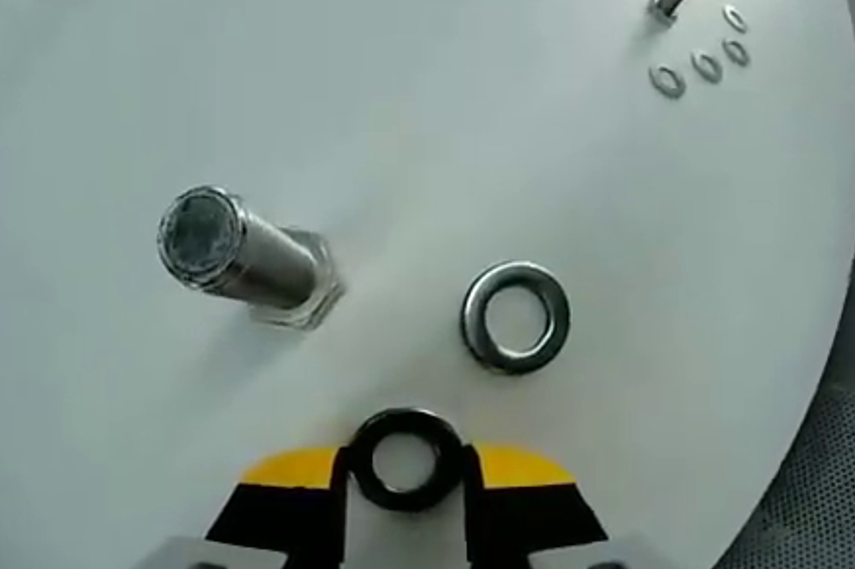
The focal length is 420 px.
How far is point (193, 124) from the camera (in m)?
0.144
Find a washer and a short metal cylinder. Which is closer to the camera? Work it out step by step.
Washer: at (501, 277), depth ≈ 13.1 cm
Short metal cylinder: at (222, 250), depth ≈ 6.9 cm
Compare the depths: 6.9 < 13.1
Closer to the camera: short metal cylinder
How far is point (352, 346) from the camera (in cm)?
13.0
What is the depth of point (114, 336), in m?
0.132
